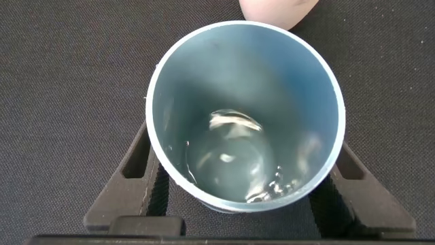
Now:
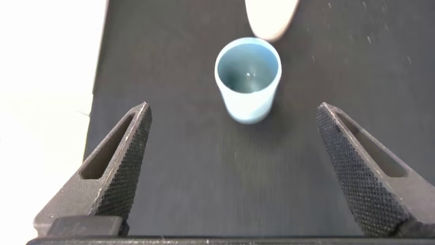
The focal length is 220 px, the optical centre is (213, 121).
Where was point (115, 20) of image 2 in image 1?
out of view
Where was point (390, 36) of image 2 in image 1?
out of view
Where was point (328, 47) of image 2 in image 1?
[378, 53]
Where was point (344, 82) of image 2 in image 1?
[407, 125]
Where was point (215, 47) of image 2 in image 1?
[169, 36]
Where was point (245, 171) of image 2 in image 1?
out of view
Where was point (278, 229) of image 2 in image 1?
out of view
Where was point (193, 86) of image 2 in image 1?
[123, 111]
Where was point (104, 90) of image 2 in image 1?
out of view
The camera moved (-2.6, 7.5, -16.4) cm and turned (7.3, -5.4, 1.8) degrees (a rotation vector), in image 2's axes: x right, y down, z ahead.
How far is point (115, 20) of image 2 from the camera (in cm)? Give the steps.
In image 1: out of view, so can't triangulate
Depth by eye ≈ 43.8 cm
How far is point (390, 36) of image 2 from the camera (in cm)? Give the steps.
In image 1: out of view, so can't triangulate
Depth by eye ≈ 32.1 cm
